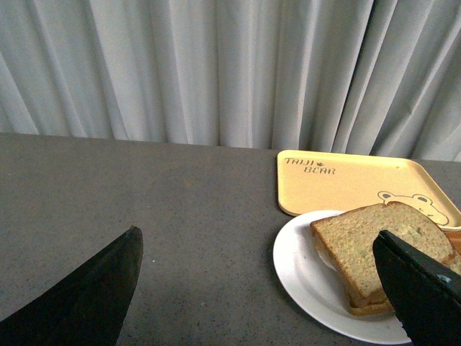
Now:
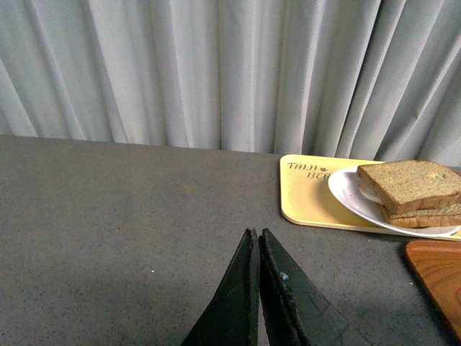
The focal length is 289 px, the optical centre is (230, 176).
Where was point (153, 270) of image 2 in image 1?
[153, 260]
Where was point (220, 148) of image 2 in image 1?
[219, 143]
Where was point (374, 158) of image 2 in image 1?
[370, 152]
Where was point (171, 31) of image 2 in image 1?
[170, 29]
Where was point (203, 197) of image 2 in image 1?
[202, 191]
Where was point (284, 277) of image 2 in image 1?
on the gripper
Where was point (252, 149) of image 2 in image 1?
[250, 145]
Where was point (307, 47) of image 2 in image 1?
[303, 45]
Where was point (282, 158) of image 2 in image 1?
[279, 154]
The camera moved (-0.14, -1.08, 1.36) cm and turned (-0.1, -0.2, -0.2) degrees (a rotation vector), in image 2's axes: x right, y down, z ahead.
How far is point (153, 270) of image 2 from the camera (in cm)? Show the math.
Same point in image 1: (153, 260)
Lens distortion: small
Corrected for the turn = (153, 260) rotated by (0.1, 0.2, 0.2) degrees = (154, 259)
Disparity in y = 259 − 270 = -11 px
Pixels from centre = 259 − 176 = 83 px
Depth = (focal length × move down − pixels from centre × move ahead) / disparity = (289 × (-1.08) − 83 × 1.36) / (-11) = (-312.12 − 112.88) / (-11) = -425 / (-11) = 38.6 cm
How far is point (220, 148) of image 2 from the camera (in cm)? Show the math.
Same point in image 1: (219, 143)
Lens distortion: small
Corrected for the turn = (219, 143) rotated by (0.1, 0.2, 0.2) degrees = (220, 142)
Disparity in y = 142 − 148 = -6 px, too small to triangulate
Depth by eye ≈ 71.6 cm
